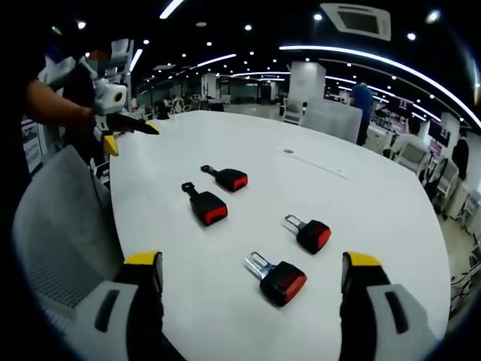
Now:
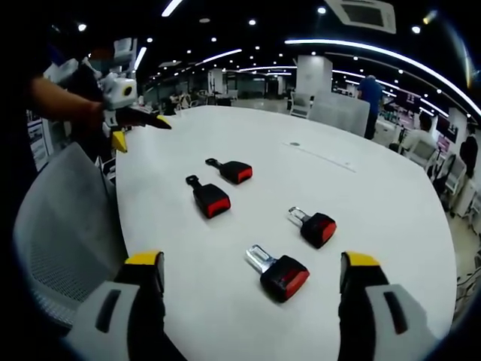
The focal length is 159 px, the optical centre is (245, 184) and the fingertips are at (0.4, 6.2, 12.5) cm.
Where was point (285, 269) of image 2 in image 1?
[284, 275]
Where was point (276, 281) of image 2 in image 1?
[275, 286]
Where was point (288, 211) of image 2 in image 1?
[284, 219]
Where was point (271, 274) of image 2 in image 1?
[270, 280]
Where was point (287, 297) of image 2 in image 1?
[286, 301]
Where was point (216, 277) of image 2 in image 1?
[215, 283]
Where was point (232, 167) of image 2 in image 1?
[228, 174]
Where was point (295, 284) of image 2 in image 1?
[294, 289]
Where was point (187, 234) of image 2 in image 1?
[184, 241]
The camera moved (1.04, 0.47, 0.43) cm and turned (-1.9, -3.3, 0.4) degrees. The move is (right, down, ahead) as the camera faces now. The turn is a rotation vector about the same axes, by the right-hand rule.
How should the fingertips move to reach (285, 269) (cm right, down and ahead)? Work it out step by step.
In image 1: (284, 275)
Lens distortion: too large to triangulate
Depth: about 16.2 cm
Right of the camera: about 4.7 cm
Down from the camera: about 9.9 cm
Offset = (right, down, depth) - fingertips = (4.7, 9.9, 16.2) - (0.4, 6.2, 12.5) = (4.3, 3.7, 3.7) cm
Is that point where the fingertips would close? no
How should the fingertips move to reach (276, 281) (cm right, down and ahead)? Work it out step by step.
In image 1: (275, 286)
Lens distortion: too large to triangulate
Depth: about 15.1 cm
Right of the camera: about 3.4 cm
Down from the camera: about 10.8 cm
Offset = (right, down, depth) - fingertips = (3.4, 10.8, 15.1) - (0.4, 6.2, 12.5) = (3.0, 4.6, 2.6) cm
Is that point where the fingertips would close? no
